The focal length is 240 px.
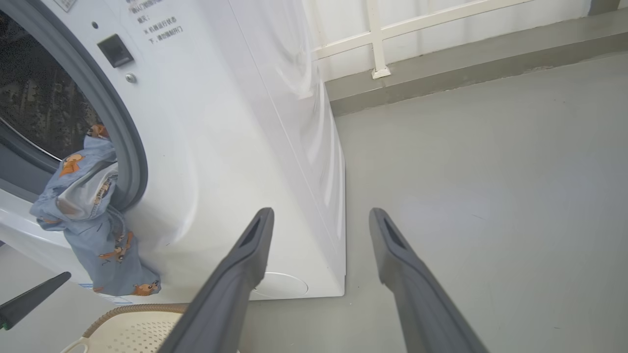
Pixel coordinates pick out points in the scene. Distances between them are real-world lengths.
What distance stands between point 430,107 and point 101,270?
930 mm

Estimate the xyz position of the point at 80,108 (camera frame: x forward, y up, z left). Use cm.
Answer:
(53.9, 15.6, 54.5)

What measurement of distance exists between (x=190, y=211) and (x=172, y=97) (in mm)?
159

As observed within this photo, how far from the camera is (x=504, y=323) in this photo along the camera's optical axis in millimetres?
338

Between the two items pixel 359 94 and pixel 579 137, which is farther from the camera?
pixel 359 94

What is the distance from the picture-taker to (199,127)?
0.220 m

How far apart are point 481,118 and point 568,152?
0.229 meters

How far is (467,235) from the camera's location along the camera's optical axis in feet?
1.507

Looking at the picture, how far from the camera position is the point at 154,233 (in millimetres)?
370

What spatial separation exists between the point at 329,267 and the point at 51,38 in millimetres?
399

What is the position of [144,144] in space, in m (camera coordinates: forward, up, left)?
(0.265, 0.033, 0.189)

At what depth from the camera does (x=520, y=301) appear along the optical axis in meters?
0.352

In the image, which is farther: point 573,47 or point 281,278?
point 573,47

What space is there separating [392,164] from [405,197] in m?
0.128

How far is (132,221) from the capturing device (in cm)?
35.9

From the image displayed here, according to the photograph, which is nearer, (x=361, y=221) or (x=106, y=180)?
(x=106, y=180)

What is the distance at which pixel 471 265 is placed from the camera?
16.33 inches

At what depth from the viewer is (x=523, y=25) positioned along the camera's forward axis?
0.891 metres

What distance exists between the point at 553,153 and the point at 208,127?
0.718 meters

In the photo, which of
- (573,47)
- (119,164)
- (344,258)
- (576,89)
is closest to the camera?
(119,164)

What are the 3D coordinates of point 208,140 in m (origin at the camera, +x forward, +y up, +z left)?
(0.228, 0.033, 0.100)

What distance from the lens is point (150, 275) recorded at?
0.395 meters

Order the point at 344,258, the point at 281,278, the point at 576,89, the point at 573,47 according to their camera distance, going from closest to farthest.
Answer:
the point at 281,278
the point at 344,258
the point at 576,89
the point at 573,47
